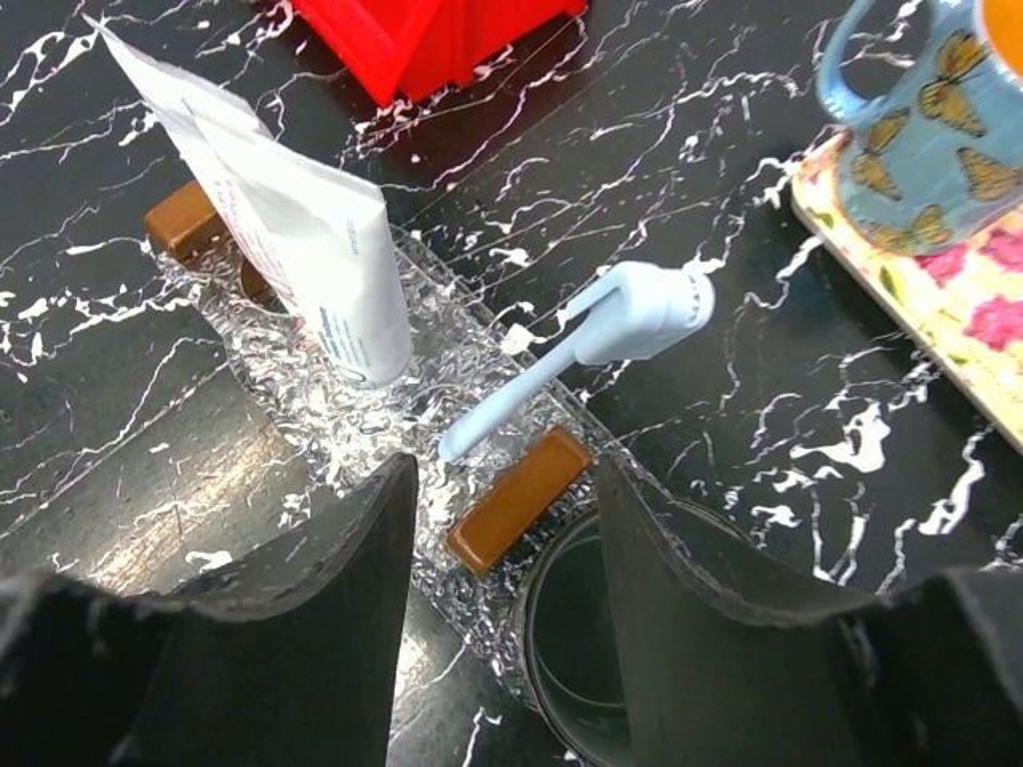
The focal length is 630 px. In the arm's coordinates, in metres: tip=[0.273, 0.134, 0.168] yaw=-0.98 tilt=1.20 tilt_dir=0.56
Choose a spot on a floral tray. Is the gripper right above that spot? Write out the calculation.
Floral tray: pixel (956, 299)
Where the gripper would land: (497, 514)
Offset right in the picture ≈ 0.261 m
Offset up in the picture ≈ 0.129 m
Picture right, in the arm's axes = (cos(yaw), sin(yaw)) = (cos(-0.98), sin(-0.98)) = (0.557, -0.830)
Picture up, in the arm's axes = (-sin(yaw), cos(yaw)) = (0.830, 0.557)
Move = offset right × picture right + offset up × picture up = 0.261 × (0.557, -0.830) + 0.129 × (0.830, 0.557) = (0.252, -0.145) m
Target = tip + move = (0.273, 0.134) + (0.252, -0.145) = (0.525, -0.011) m
Distance to move = √(0.252² + (-0.145)²) = 0.291 m
Lined up (within 0.02 m)? 0.291 ≥ 0.02, so no
